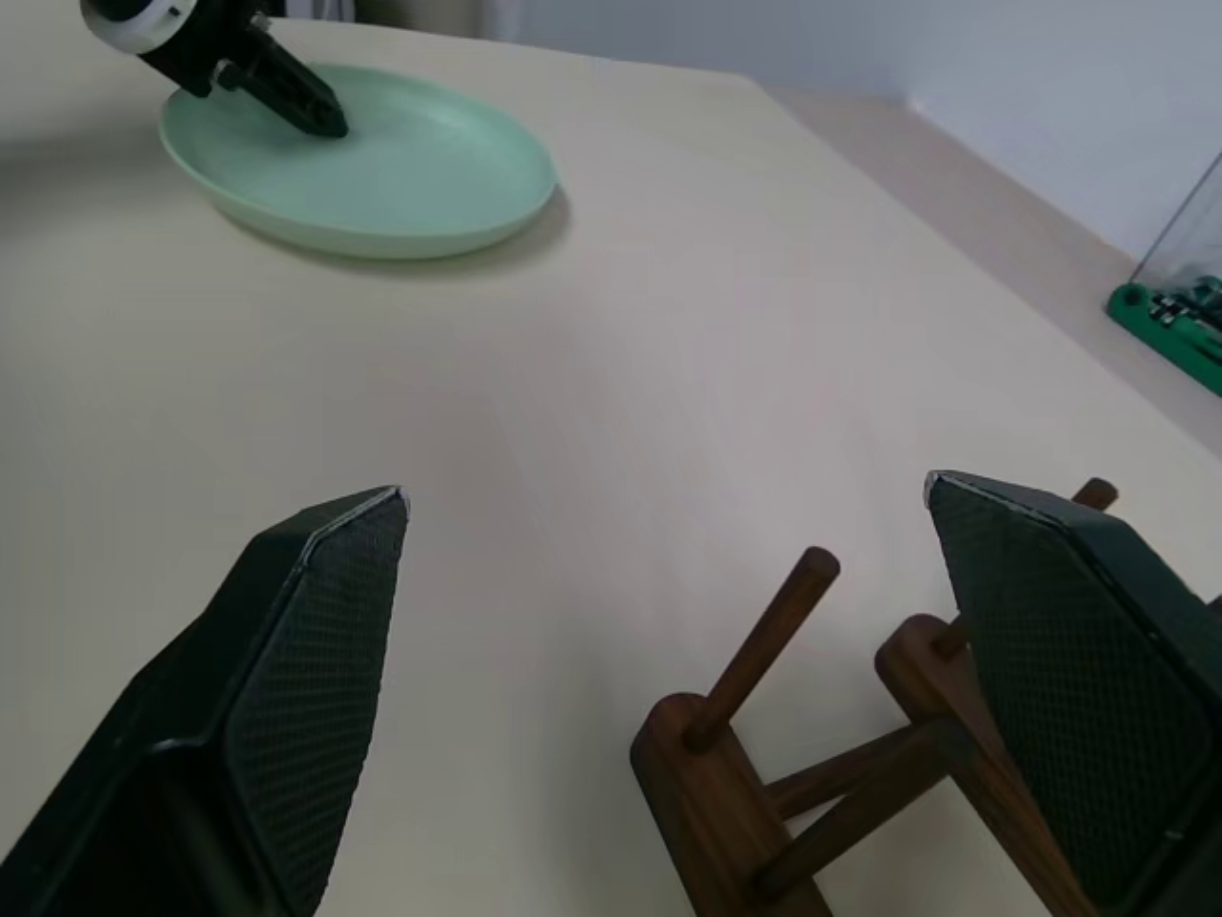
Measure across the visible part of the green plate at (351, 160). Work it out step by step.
Physical size ≈ 19.2 cm
Edges: (163, 134), (552, 189)
Apparent size = √((552 − 163)² + (189 − 134)²) = 393 px
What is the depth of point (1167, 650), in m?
0.061
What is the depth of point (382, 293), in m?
0.334
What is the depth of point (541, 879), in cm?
18.8
